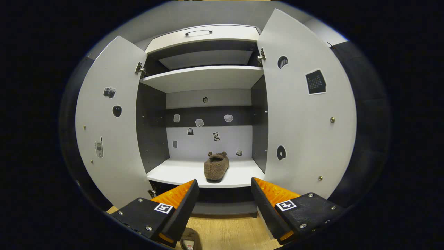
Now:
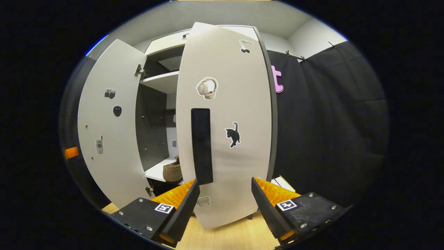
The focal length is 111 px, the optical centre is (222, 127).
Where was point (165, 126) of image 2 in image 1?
[165, 126]
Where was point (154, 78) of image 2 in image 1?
[154, 76]
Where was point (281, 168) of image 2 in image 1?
hidden
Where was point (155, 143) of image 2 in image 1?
[156, 144]
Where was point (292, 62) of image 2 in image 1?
hidden
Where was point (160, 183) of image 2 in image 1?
[162, 185]
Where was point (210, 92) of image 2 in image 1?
moved
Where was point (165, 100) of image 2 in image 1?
[165, 100]
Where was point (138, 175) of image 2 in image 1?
[140, 178]
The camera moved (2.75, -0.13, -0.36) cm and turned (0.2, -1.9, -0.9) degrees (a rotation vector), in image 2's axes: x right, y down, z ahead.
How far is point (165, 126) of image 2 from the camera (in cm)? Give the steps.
In image 1: (165, 126)
Lens distortion: too large to triangulate
Depth by eye ≈ 60.3 cm
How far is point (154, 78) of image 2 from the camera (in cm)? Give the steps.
In image 1: (154, 76)
Lens distortion: too large to triangulate
Depth by eye ≈ 34.0 cm
